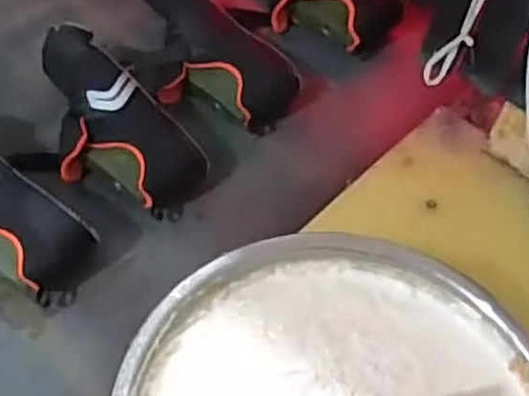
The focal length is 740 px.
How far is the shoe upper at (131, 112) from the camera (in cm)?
84.0
